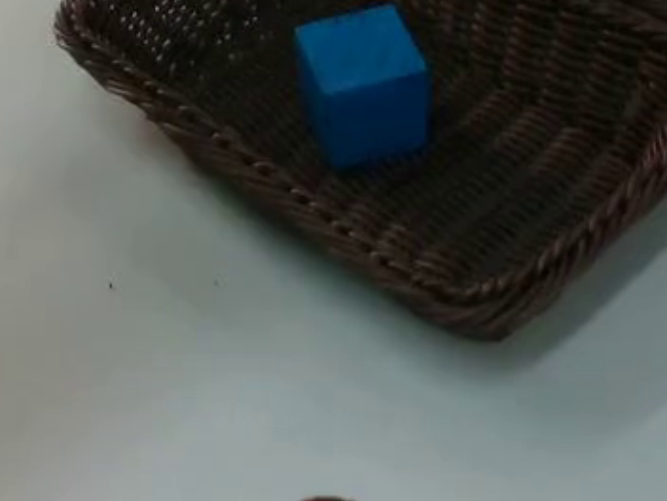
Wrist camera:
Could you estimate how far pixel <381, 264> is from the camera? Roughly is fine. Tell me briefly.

Close to 46 cm.

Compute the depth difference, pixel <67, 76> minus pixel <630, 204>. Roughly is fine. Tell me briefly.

It's 17 cm farther away.

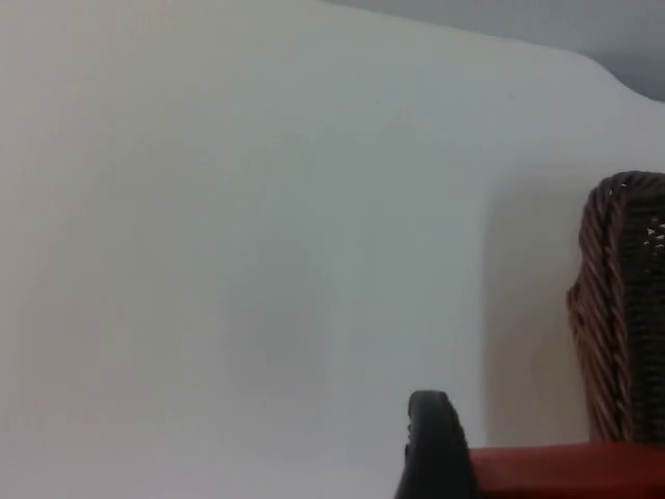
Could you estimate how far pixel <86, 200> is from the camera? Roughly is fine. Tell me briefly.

Close to 34 cm.

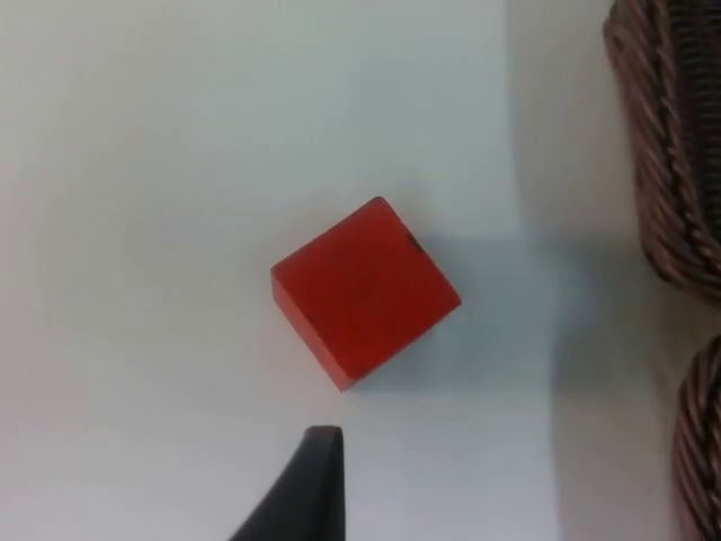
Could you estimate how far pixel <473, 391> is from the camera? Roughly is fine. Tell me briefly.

Close to 28 cm.

